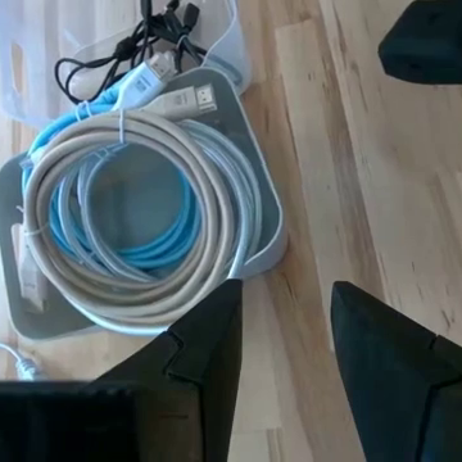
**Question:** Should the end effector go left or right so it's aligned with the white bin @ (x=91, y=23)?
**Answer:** left

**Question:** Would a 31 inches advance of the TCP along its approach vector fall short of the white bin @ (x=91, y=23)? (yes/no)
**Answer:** no

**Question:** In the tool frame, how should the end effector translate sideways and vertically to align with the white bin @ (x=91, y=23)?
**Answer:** 7.0 inches to the left; 4.5 inches up

